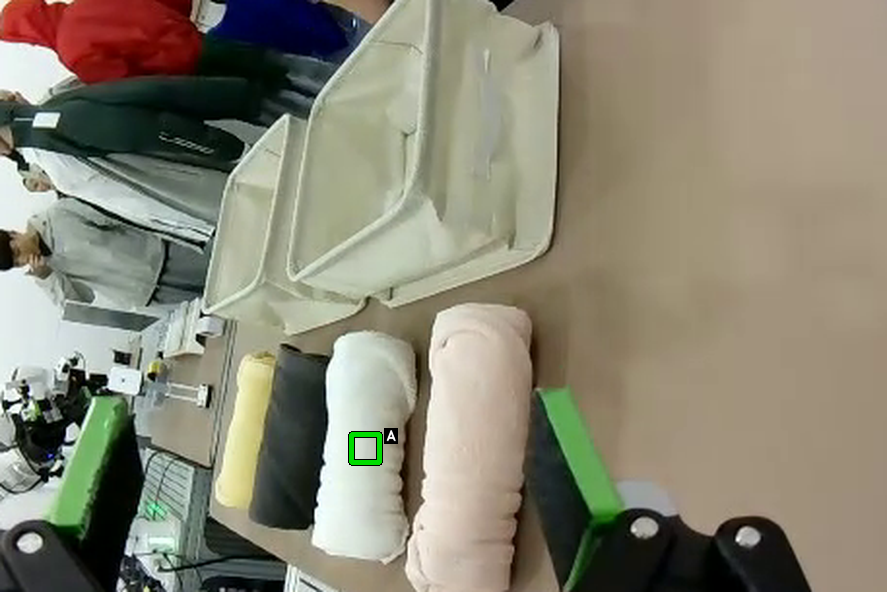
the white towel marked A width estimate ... 7.3 centimeters.
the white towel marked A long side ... 20.6 centimeters.
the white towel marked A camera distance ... 60.8 centimeters.
